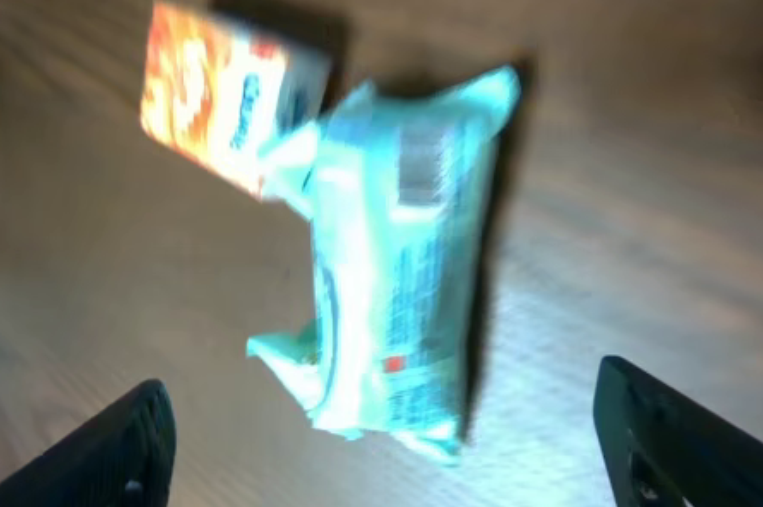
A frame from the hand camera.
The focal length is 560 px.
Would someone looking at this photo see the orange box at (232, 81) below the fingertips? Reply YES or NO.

NO.

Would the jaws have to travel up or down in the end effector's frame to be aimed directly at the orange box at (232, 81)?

Up.

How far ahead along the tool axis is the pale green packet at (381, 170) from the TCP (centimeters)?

7.3 cm.

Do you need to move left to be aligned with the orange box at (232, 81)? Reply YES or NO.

YES.

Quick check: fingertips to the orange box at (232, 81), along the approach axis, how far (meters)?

0.113 m.

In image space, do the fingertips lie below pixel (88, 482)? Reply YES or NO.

NO.

